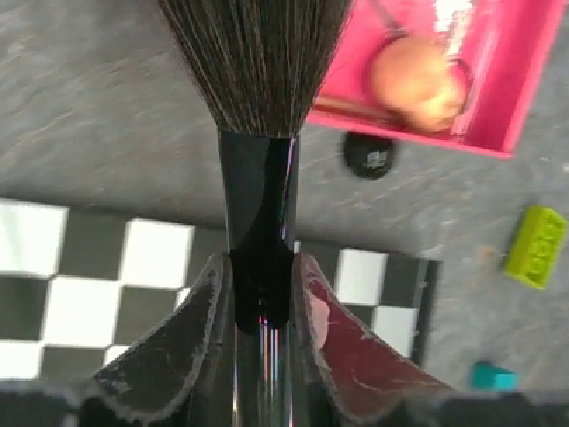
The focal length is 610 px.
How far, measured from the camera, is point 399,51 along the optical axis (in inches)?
11.78

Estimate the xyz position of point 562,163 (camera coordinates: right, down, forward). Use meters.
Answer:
(0.253, -0.046, 0.557)

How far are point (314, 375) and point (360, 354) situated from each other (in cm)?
1.1

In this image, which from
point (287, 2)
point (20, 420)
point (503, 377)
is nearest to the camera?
point (20, 420)

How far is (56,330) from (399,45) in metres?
0.230

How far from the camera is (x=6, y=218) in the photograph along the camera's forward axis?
0.301 m

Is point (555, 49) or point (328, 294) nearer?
point (328, 294)

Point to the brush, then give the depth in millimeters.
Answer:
(257,21), 107 millimeters

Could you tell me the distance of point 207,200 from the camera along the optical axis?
1.282ft

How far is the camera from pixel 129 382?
75 millimetres

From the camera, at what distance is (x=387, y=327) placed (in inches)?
16.76

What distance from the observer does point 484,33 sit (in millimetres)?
332

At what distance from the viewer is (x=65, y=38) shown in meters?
0.339

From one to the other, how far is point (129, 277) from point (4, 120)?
11.1 cm

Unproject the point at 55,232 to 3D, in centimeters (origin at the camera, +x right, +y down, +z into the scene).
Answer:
(-11.9, 1.0, 31.3)

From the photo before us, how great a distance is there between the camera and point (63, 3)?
0.337 metres

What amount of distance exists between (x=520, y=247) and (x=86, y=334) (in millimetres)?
368

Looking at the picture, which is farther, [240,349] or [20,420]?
[240,349]
